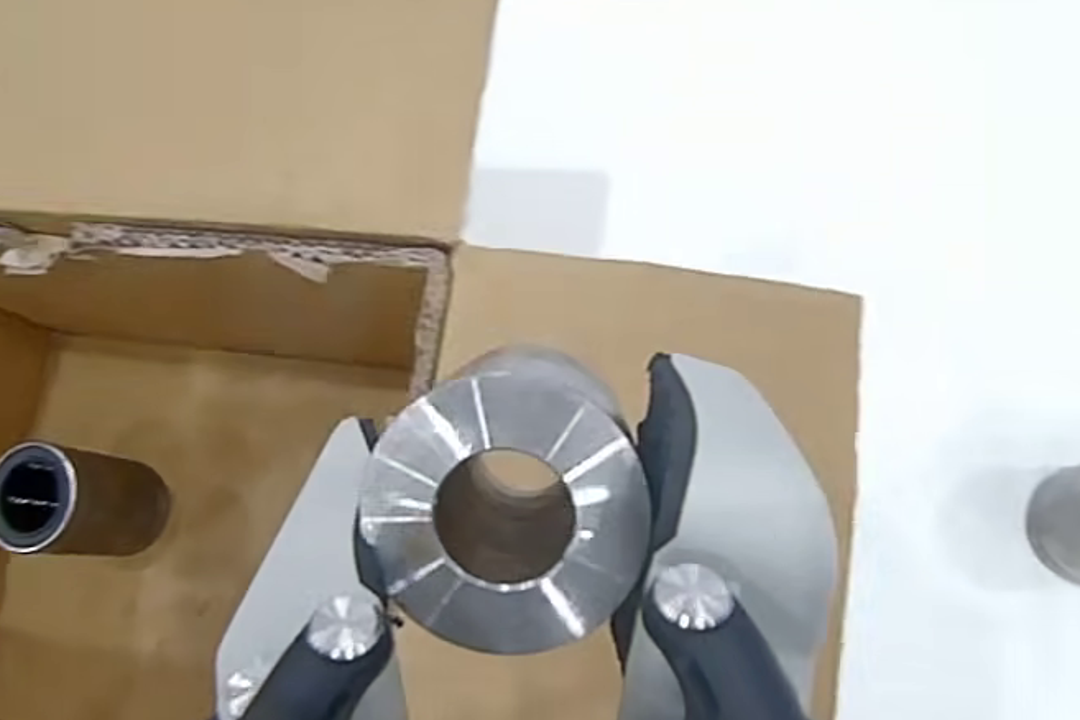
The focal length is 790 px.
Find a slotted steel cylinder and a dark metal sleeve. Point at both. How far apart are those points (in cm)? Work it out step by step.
Slotted steel cylinder: pixel (503, 520), depth ≈ 10.1 cm
Dark metal sleeve: pixel (64, 500), depth ≈ 34.7 cm
Difference across the image ≈ 20.4 cm
Depth difference = 34.7 - 10.1 = 24.6 cm
Distance = √(difference across the image² + depth difference²) = √(20.4² + 24.6²) = 32.0 cm
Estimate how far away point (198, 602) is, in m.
0.401
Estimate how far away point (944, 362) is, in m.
0.356
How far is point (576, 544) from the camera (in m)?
0.093
